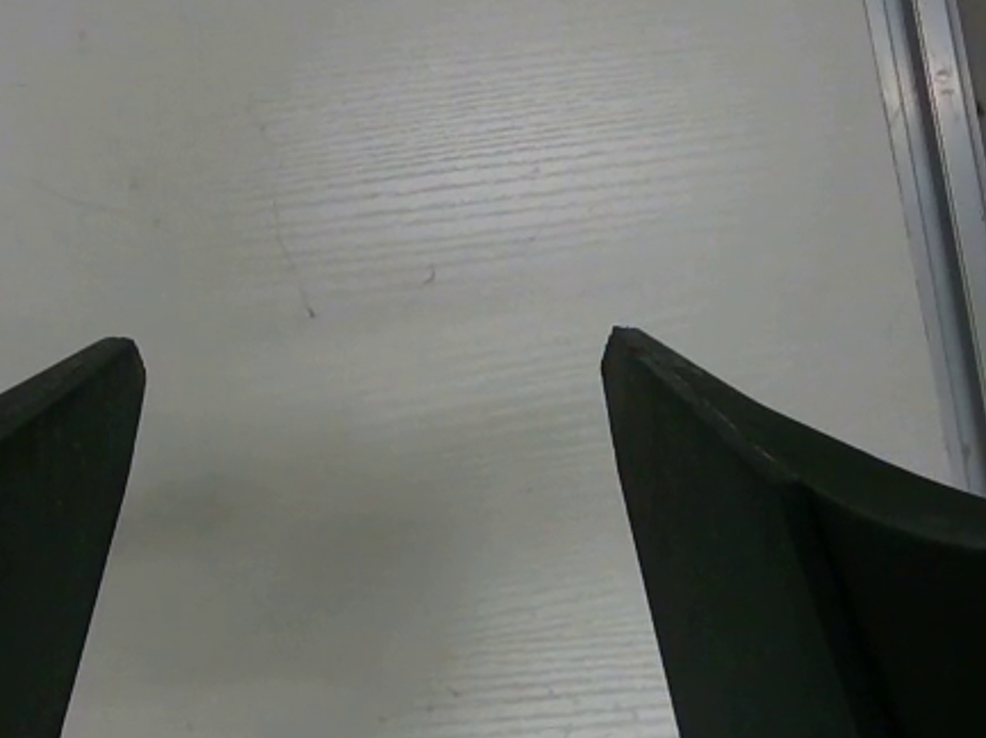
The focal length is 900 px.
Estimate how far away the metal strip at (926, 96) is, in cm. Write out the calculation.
Physical size ≈ 2.7 cm
Endpoints: (887, 104), (970, 88)
Apparent size = √((970 − 887)² + (104 − 88)²) = 85 px
Distance from the camera = focal length × physical size ÷ apparent size = 900 × 2.7 ÷ 85 = 28.6 cm
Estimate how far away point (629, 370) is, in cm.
13.3
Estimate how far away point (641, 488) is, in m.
0.127
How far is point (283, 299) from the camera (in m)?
0.271
